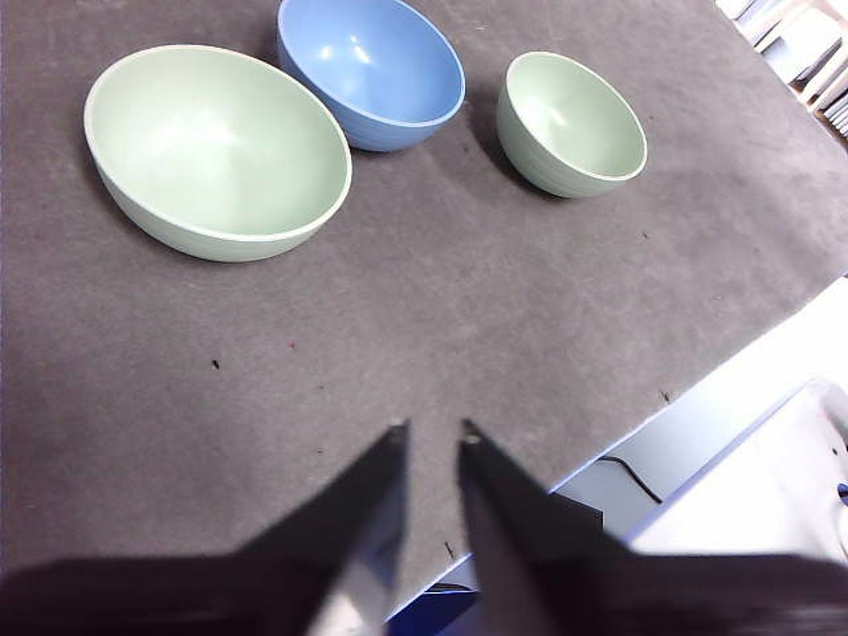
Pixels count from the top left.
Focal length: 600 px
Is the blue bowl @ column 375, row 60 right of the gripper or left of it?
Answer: left
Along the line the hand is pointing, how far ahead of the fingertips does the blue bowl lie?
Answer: 408 mm
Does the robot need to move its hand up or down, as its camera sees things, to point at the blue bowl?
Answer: up
